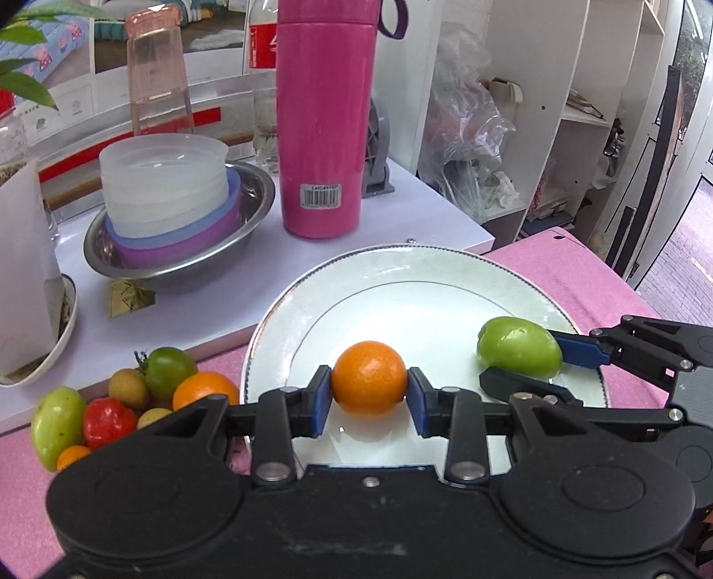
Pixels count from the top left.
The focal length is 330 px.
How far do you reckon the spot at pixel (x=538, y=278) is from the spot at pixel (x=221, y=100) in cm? 36.4
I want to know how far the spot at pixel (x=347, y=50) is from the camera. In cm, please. 15.7
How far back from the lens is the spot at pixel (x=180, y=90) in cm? 22.3
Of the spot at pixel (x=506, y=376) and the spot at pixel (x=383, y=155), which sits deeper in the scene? spot at pixel (x=383, y=155)
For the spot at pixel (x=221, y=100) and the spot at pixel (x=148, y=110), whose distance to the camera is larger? spot at pixel (x=221, y=100)
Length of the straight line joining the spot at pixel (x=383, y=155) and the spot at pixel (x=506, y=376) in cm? 21.2
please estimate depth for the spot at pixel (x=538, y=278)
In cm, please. 27.1
